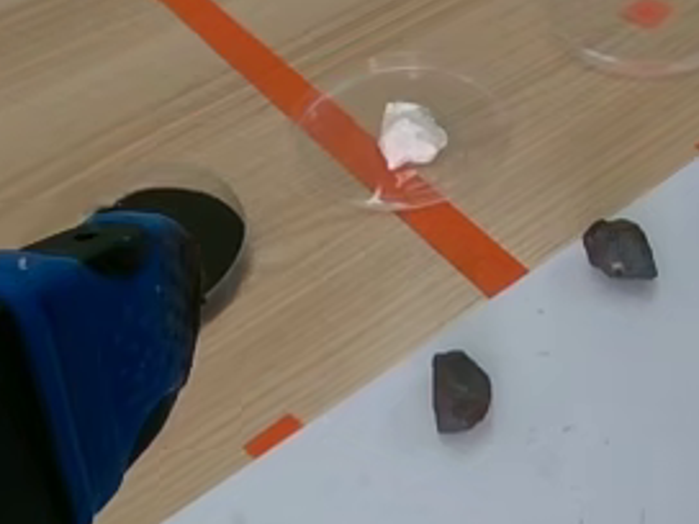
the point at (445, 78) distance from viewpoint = 45.8 cm.
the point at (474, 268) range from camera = 38.1 cm.
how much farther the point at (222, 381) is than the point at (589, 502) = 5.5 cm.
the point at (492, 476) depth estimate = 32.0 cm.
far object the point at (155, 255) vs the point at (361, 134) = The point at (361, 134).
